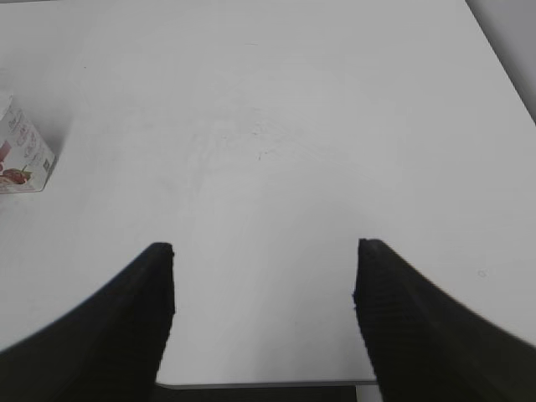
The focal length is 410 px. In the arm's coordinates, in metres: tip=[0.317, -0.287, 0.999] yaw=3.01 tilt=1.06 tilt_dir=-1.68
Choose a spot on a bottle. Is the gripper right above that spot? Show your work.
Bottle: pixel (21, 154)
Where the gripper would land: (276, 401)
Offset right in the image ≈ -0.242 m
Offset up in the image ≈ 0.217 m
Image right, in the arm's axes = (cos(yaw), sin(yaw)) = (cos(3.01), sin(3.01)) = (-0.991, 0.131)
Image up, in the arm's axes = (-sin(yaw), cos(yaw)) = (-0.131, -0.991)
Move = offset right × image right + offset up × image up = -0.242 × (-0.991, 0.131) + 0.217 × (-0.131, -0.991) = (0.211, -0.247) m
New position = tip + move = (0.317, -0.287) + (0.211, -0.247) = (0.528, -0.534) m
Distance to move = √(0.211² + (-0.247)²) = 0.325 m
Lined up (within 0.02 m)? 0.325 ≥ 0.02, so no
